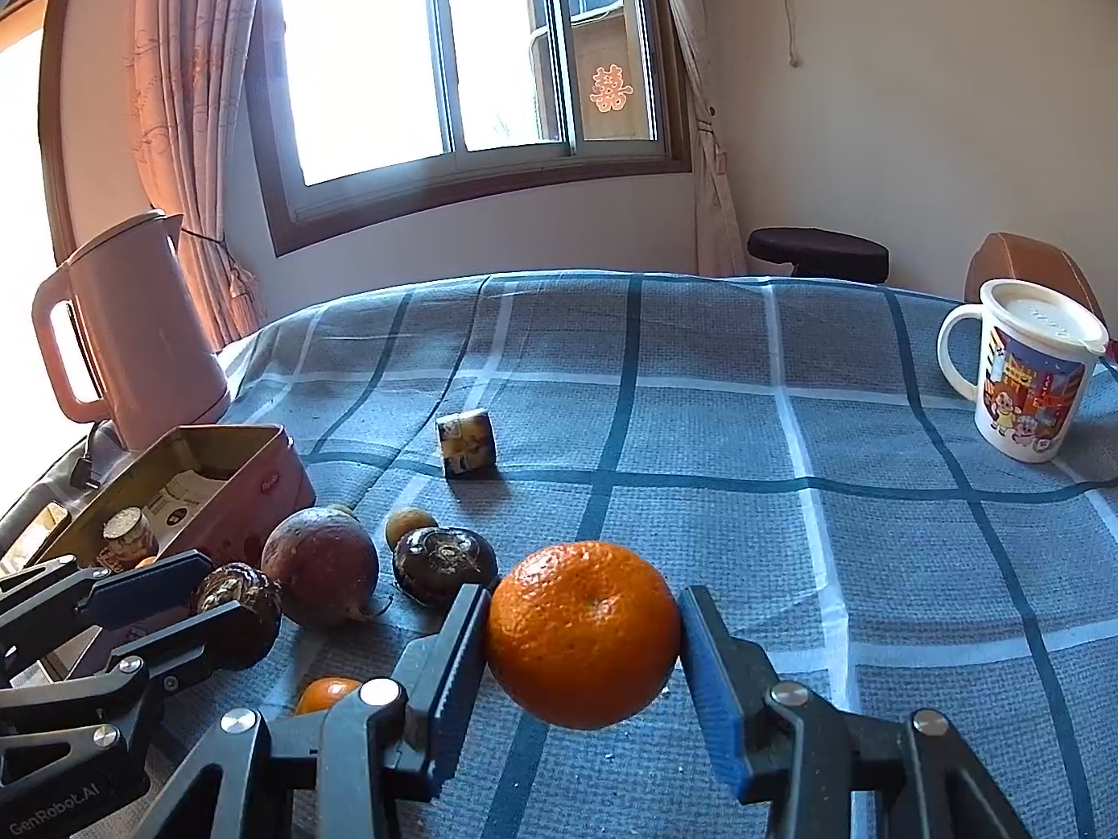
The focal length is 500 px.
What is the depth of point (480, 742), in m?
0.143
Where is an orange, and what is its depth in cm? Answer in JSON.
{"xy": [583, 634], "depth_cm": 9.8}
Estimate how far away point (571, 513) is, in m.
0.236
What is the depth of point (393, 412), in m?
0.342
